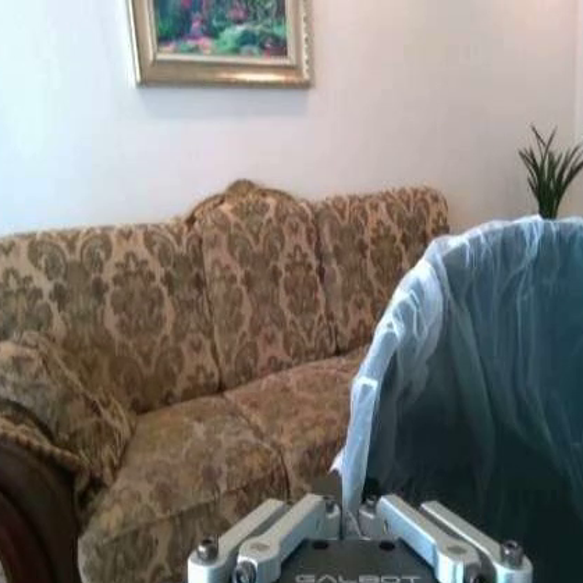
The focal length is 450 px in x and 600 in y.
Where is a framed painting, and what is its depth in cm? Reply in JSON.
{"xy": [189, 42], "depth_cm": 195.1}
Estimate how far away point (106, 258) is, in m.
1.607
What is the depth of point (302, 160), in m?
2.274
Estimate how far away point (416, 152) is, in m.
2.619
